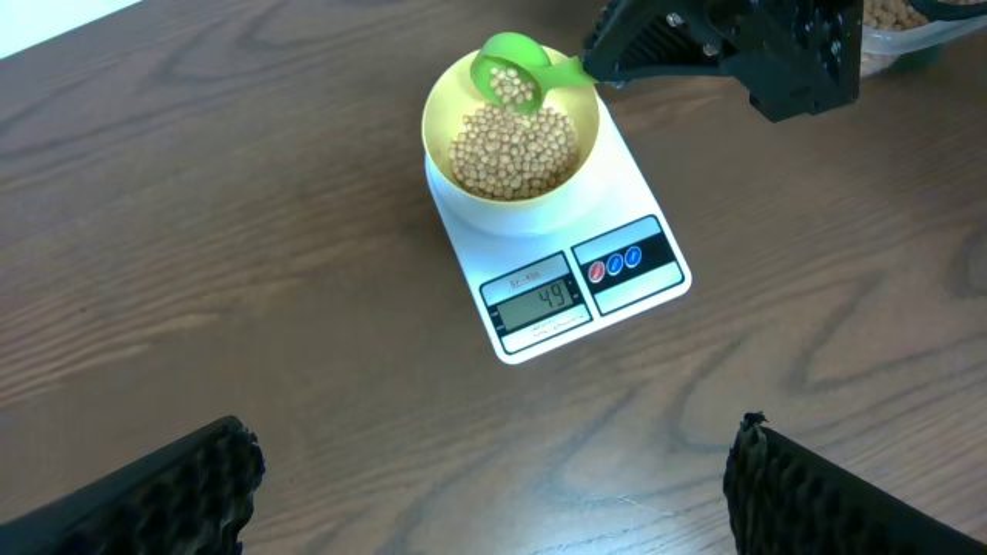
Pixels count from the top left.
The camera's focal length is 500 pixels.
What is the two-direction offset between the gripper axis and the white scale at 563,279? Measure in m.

Right 0.048 m / down 0.089 m

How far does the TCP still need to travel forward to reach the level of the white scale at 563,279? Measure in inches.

10.0 in

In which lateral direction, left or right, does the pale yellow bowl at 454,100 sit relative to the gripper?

Left

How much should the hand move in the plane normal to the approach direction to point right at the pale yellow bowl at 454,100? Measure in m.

Left 0.031 m / up 0.028 m

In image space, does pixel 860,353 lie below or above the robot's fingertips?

Above

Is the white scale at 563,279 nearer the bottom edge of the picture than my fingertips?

No

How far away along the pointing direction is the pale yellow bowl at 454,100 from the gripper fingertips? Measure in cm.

30.7 cm

